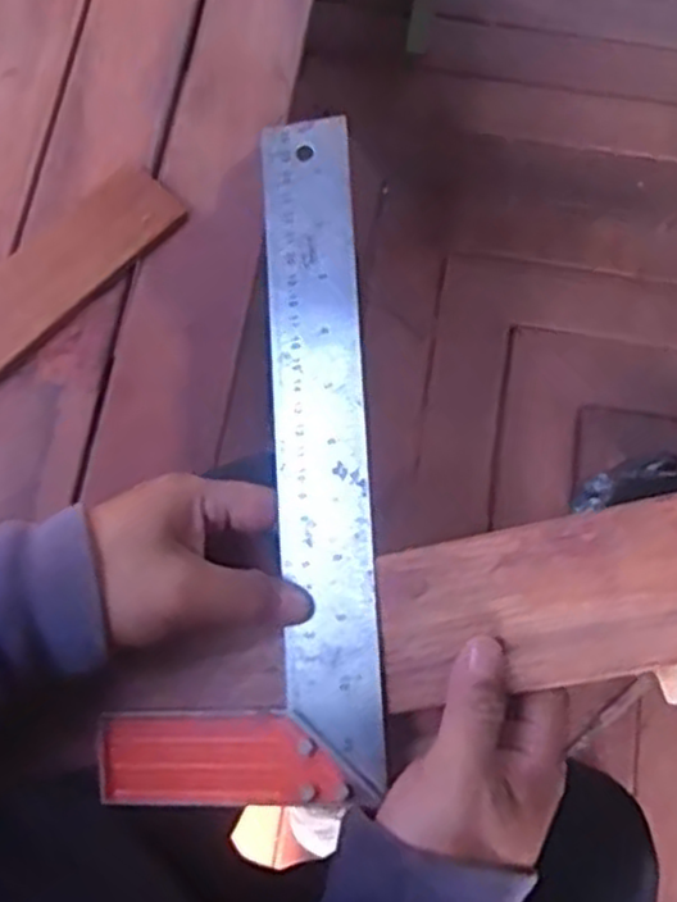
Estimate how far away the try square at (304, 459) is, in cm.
40.6
